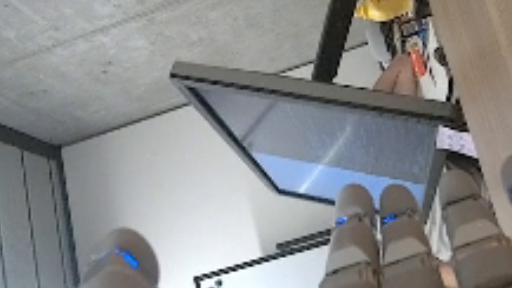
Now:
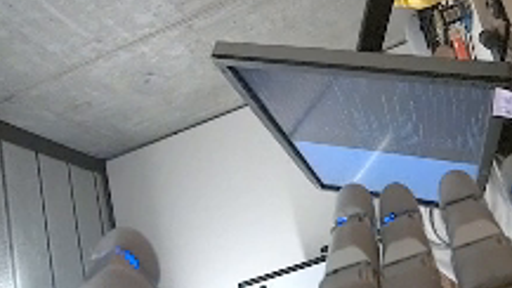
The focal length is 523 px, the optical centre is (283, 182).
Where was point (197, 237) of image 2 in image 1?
[153, 228]
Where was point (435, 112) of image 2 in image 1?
[384, 139]
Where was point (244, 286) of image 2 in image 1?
[200, 280]
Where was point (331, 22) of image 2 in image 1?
[294, 21]
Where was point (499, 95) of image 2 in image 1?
[441, 132]
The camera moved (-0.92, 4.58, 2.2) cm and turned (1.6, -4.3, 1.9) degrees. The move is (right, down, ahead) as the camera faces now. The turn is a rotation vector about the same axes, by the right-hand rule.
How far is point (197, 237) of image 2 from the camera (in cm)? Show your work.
Same point in image 1: (153, 228)
Lens distortion: small
Corrected for the turn = (153, 228) rotated by (-1.6, 4.3, -1.9) degrees = (195, 246)
Parallax in y = 246 - 237 = 9 px, too small to triangulate
Depth by eye: about 242.7 cm
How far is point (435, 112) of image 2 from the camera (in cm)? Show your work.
Same point in image 1: (384, 139)
Lens distortion: small, but non-square pixels can throw off triangulation
Depth by eye: about 68.4 cm
